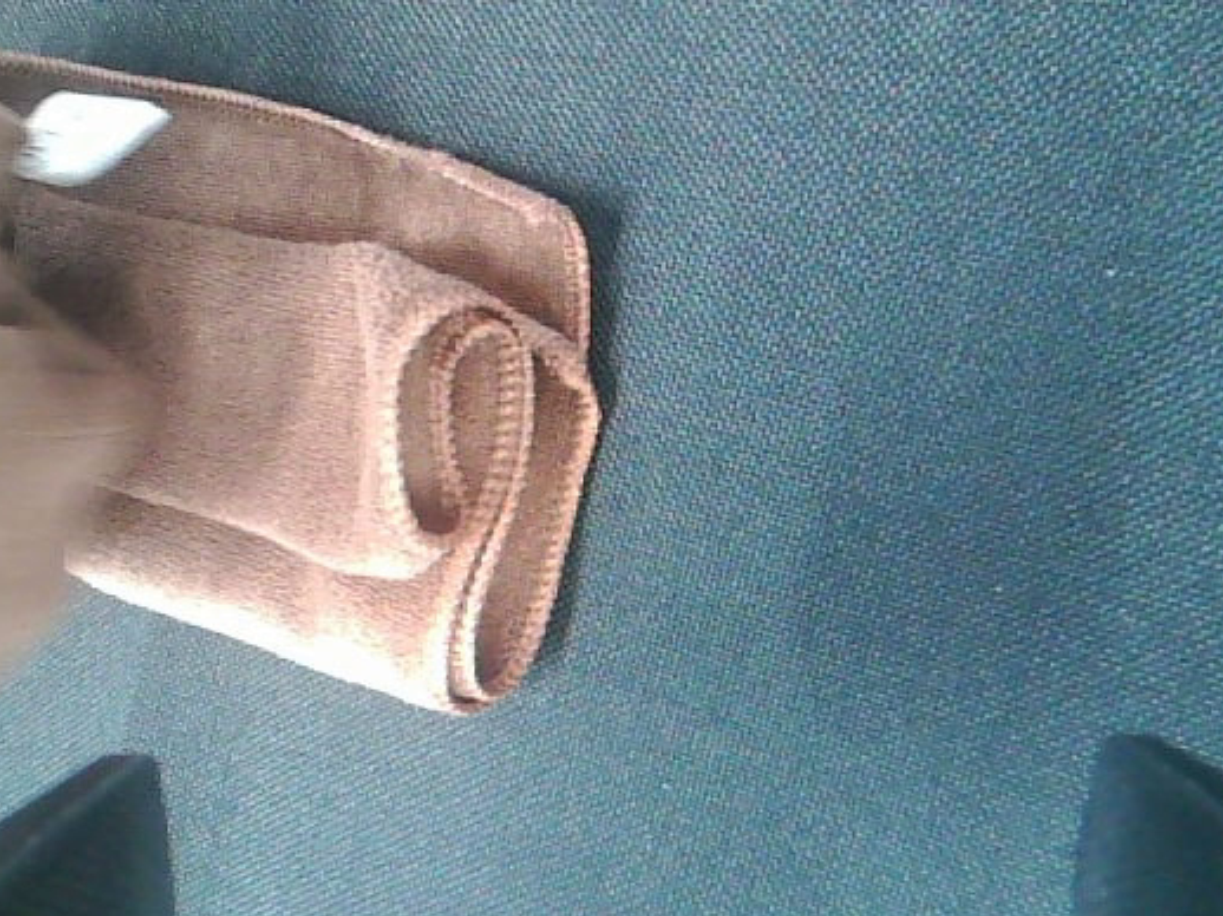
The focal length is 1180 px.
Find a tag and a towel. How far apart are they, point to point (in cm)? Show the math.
Tag: at (93, 131), depth ≈ 24.7 cm
Towel: at (350, 312), depth ≈ 21.2 cm
Gap across the image ≈ 7.5 cm
Depth gap = 24.7 - 21.2 = 3.5 cm
Straight-line distance = sqrt(gap across the image^2 + depth gap^2) = sqrt(7.5^2 + 3.5^2) = 8.3 cm
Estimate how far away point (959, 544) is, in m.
0.213
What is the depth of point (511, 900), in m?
0.257
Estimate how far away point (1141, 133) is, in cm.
19.6
